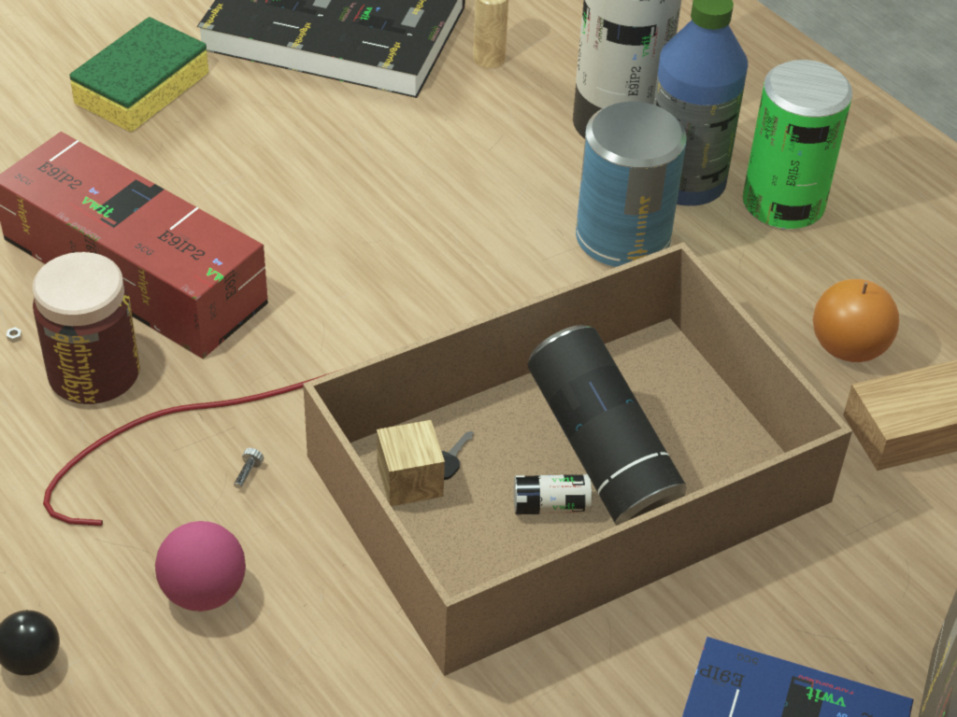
1. Depth to the bolt at pixel [249, 461], please. Answer in a sentence.
The distance between the lens and the bolt at pixel [249, 461] is 1.21m.
2. How far into the scene is the sponge at pixel [139, 74], counting from the camera? Answer in a sentence.
In this image, the depth of the sponge at pixel [139, 74] is roughly 1.46m.
3. The block at pixel [410, 463] or pixel [935, 241]: which one is farther away from the camera? Answer in a sentence.
Given the block at pixel [410, 463] and pixel [935, 241], the farther one from the lens is pixel [935, 241].
4. How far from the camera would you say the can at pixel [605, 424] is? Answer in a sentence.
The can at pixel [605, 424] has a depth from the camera of 1.16m.
5. In this picture, how far from the camera is pixel [461, 33]? Answer in a sentence.
The estimated depth of pixel [461, 33] from the camera is 1.56m.
6. Find which of pixel [494, 597] and pixel [894, 73] lies farther from the camera. Answer in a sentence.
Seen from the camera, of pixel [494, 597] and pixel [894, 73] the further one is pixel [894, 73].
7. What is the depth value of pixel [417, 87]? Answer in a sentence.
From the viewpoint of this photo, pixel [417, 87] is 1.50m away.
8. the camera and pixel [692, 490] more than 2m apart? Answer yes or no.
no
